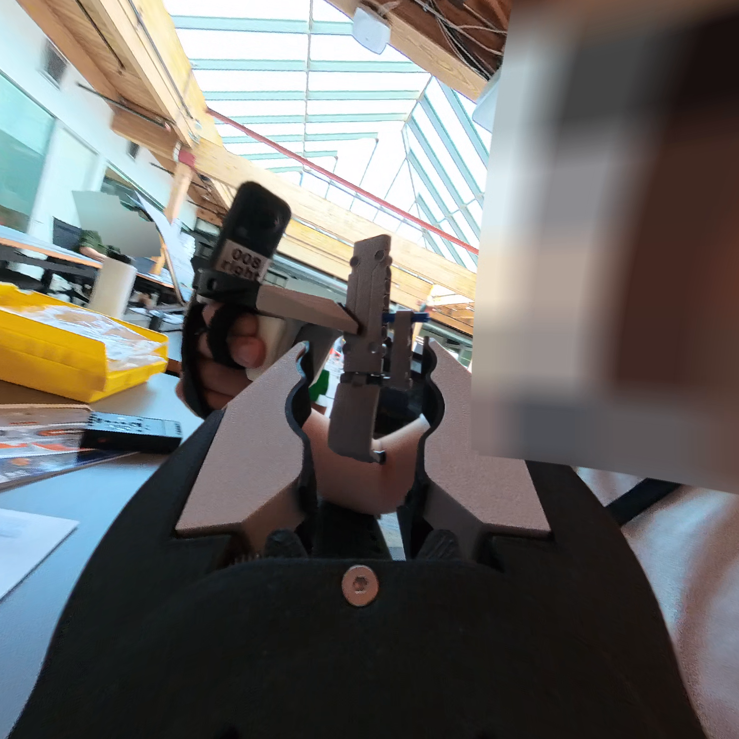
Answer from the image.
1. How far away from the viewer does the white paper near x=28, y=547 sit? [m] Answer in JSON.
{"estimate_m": 0.237}
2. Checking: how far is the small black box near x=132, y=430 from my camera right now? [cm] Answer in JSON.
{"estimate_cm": 40.3}
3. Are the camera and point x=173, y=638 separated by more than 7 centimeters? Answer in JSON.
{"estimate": false}
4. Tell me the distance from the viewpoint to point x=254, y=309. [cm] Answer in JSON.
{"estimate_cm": 18.8}
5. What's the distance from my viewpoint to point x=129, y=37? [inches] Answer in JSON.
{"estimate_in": 140.0}
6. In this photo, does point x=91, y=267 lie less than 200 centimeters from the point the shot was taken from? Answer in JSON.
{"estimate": false}
